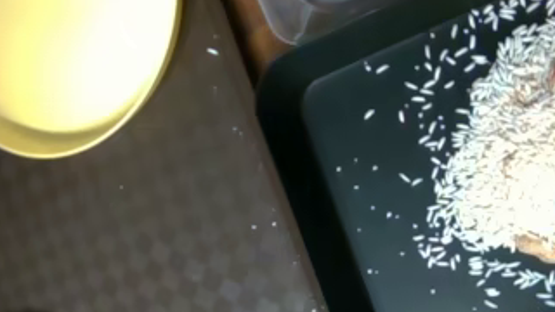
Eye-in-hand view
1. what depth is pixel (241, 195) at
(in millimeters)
About 317mm
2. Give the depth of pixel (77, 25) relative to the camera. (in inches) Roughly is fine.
About 14in
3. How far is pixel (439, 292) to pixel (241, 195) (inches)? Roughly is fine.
About 5in
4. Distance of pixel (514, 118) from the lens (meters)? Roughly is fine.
About 0.26m
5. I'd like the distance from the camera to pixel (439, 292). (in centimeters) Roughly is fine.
About 28cm
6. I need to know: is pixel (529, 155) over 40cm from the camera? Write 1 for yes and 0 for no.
0
